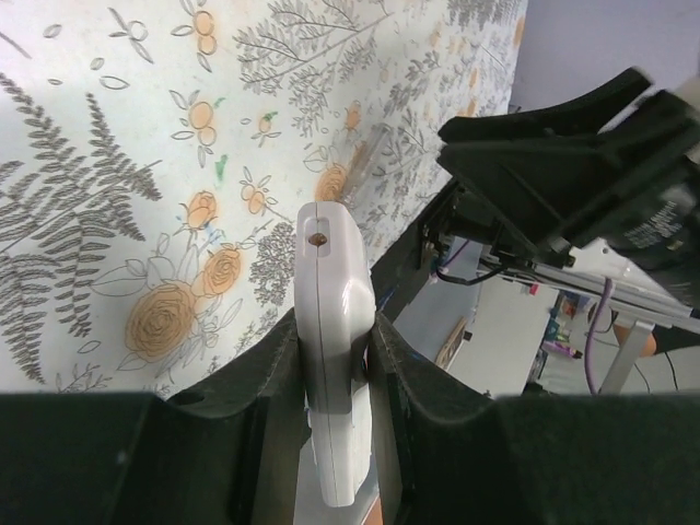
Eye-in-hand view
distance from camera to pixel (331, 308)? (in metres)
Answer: 0.107 metres
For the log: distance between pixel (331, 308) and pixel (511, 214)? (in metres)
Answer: 0.185 metres
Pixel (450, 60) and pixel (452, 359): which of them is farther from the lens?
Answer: Pixel (452, 359)
